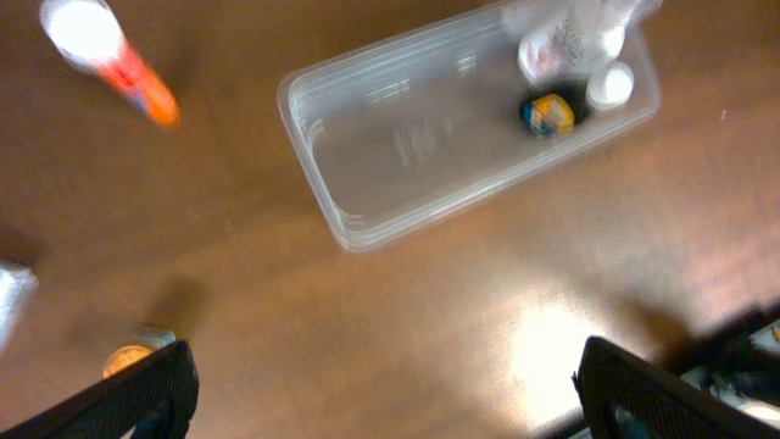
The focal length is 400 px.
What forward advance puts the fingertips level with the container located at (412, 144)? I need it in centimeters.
32.1 centimetres
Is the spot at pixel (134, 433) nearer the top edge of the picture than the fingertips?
no
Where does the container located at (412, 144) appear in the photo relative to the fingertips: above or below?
above
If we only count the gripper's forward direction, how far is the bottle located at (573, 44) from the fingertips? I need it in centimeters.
31.7 centimetres
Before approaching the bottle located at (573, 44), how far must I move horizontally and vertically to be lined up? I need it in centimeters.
16.4 centimetres to the right, 5.9 centimetres up
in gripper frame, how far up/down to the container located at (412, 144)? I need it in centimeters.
3.5 centimetres down
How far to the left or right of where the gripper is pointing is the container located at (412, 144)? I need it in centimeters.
2.2 centimetres to the right
